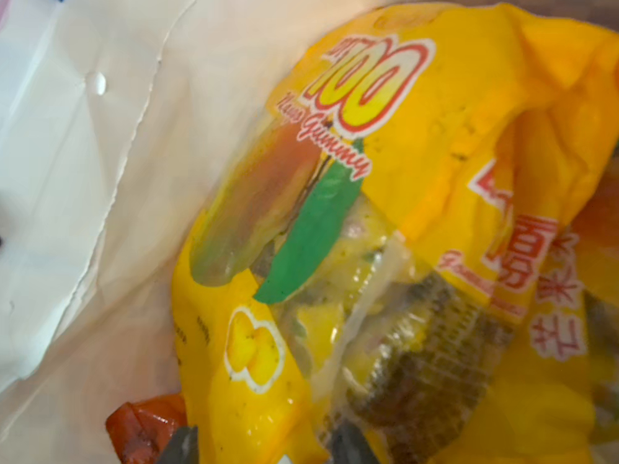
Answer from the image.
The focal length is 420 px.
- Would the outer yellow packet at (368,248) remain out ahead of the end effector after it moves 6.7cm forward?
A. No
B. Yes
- A. No
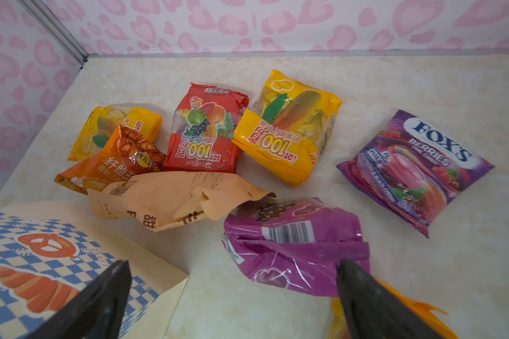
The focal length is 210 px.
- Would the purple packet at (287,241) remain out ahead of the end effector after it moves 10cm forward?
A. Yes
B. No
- B. No
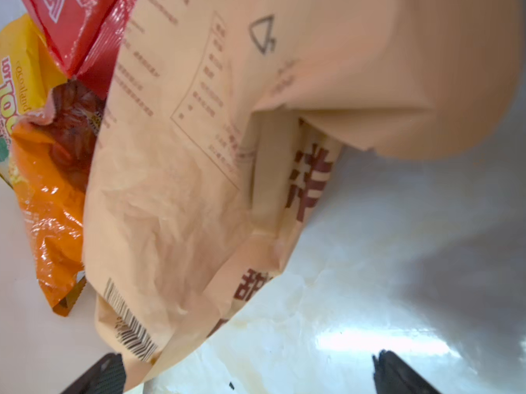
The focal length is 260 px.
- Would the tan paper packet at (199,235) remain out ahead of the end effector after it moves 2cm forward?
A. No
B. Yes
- B. Yes
